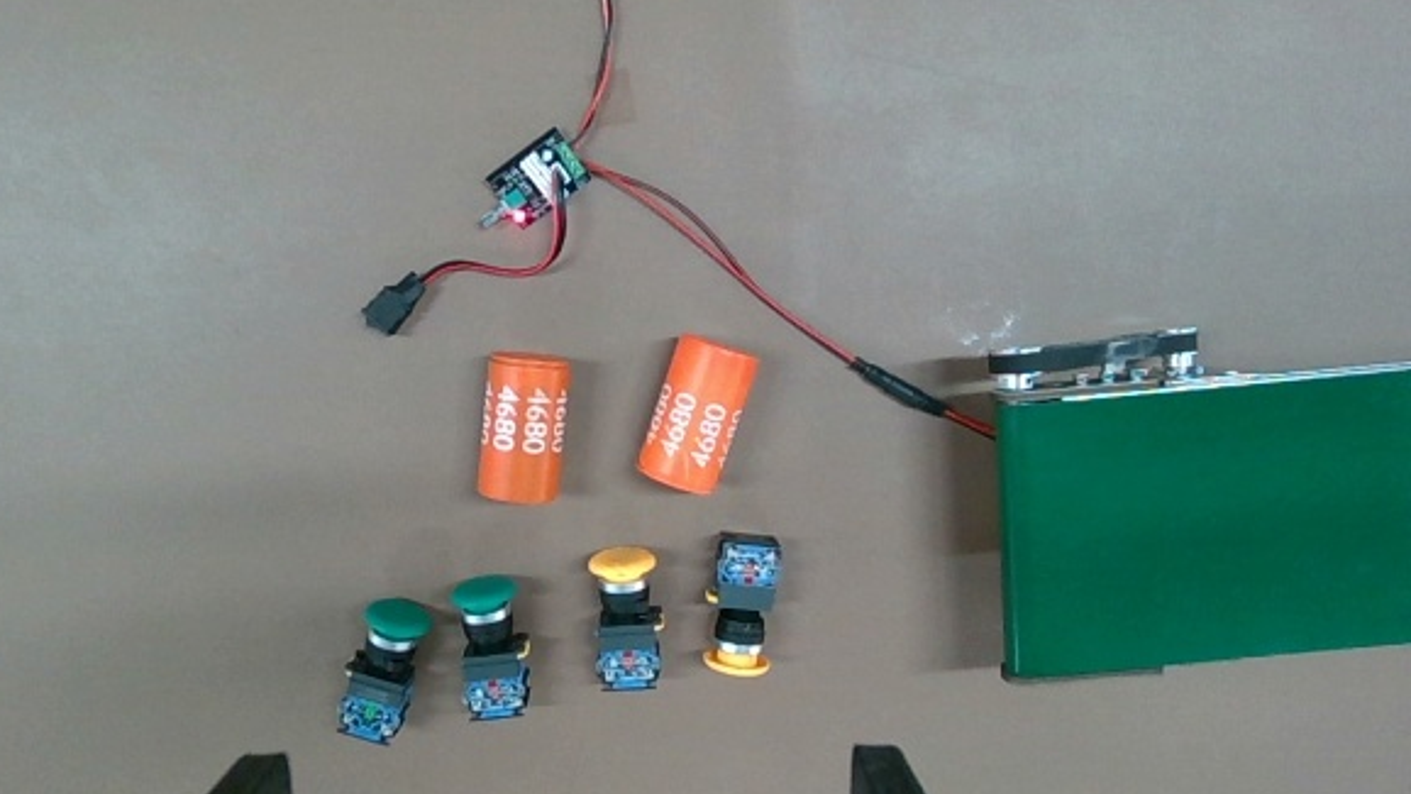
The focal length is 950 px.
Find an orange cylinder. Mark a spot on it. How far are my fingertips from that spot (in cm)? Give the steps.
Where the fingertips would meet: pixel (578, 771), depth ≈ 16.4 cm
Orange cylinder: pixel (528, 384), depth ≈ 50.9 cm
Ahead = object depth − fingertip depth = 50.9 − 16.4 = 34.5 cm
Right of the fingertips ≈ -4.8 cm
Down from the fingertips ≈ -7.8 cm
Distance = √(ahead² + right² + down²) = √(34.5² + (-4.8)² + (-7.8)²) = 35.7 cm
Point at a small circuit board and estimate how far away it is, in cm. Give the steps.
Pixel: (545, 172)
Edges: (481, 220), (572, 154)
Apparent size = √((572 − 481)² + (220 − 154)²) = 112 px
Physical size ≈ 6.3 cm
Depth = focal length × physical size ÷ apparent size = 950 × 6.3 ÷ 112 = 53.4 cm
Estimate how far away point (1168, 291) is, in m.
0.542
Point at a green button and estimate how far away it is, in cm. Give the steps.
Pixel: (479, 597)
Edges: (452, 594), (513, 594)
Apparent size = 513 − 452 = 61 px
Physical size ≈ 3.5 cm
Depth = focal length × physical size ÷ apparent size = 950 × 3.5 ÷ 61 = 54.5 cm
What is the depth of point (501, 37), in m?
0.524
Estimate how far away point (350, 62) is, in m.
0.526
